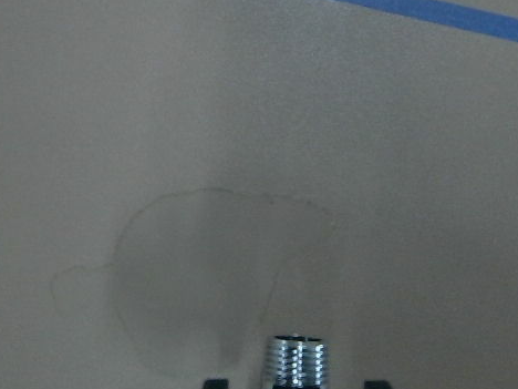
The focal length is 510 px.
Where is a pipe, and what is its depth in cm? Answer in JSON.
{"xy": [298, 361], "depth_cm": 18.7}
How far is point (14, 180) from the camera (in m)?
0.21
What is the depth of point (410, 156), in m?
0.21
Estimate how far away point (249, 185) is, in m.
0.21
